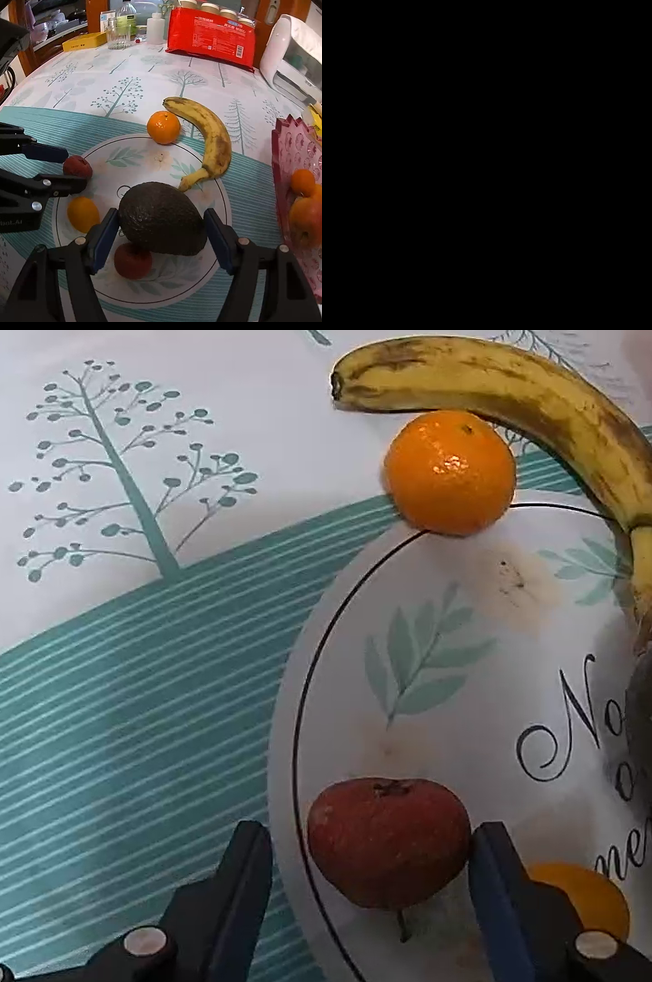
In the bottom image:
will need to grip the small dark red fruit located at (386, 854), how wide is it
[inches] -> It measures about 1.3 inches.
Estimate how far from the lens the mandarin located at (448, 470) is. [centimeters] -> That's 15.0 centimeters.
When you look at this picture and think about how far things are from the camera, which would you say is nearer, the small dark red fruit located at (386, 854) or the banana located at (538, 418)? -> It's the small dark red fruit.
